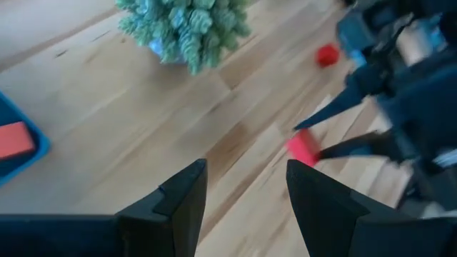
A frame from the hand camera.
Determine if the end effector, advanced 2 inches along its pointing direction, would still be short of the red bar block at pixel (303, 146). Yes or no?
yes
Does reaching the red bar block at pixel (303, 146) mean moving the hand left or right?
right
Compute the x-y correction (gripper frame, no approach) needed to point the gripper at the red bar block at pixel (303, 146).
2.6 inches to the right / 1.6 inches down
